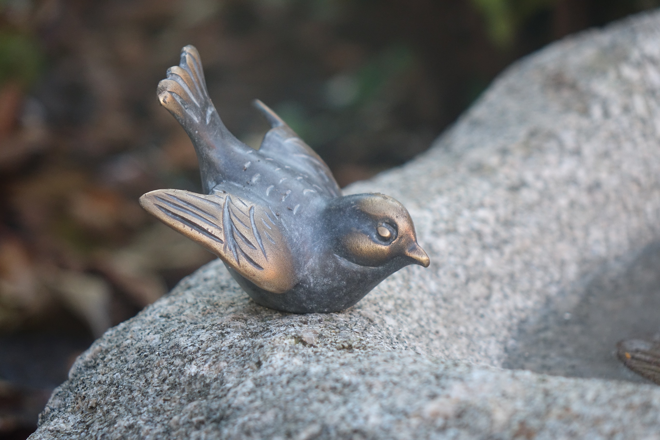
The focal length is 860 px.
Operator: Could you estimate how far the bird figurine at (278,209) is from the camera? (in cm) Answer in a sentence.
Robot: It's roughly 28.2 cm from the lens.
